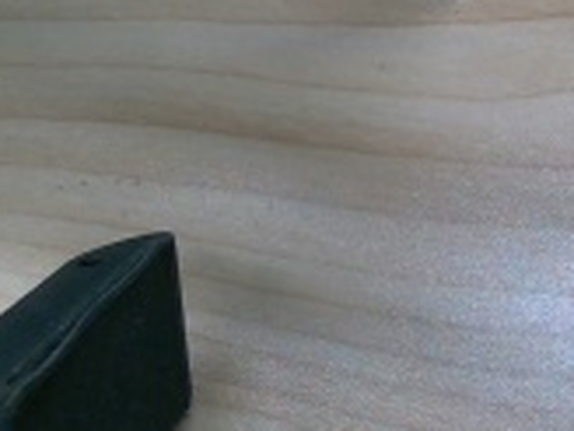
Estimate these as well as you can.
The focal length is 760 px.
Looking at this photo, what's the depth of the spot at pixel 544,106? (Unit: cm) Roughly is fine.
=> Maybe 15 cm.
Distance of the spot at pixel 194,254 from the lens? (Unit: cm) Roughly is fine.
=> The depth is 16 cm.
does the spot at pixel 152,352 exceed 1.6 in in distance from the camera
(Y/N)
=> Y
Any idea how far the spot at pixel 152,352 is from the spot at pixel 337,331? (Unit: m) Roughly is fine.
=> Approximately 0.05 m.
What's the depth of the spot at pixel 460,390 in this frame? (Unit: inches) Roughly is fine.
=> I'd estimate 5 in.
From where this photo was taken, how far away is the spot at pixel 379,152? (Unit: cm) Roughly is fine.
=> Depth: 16 cm.
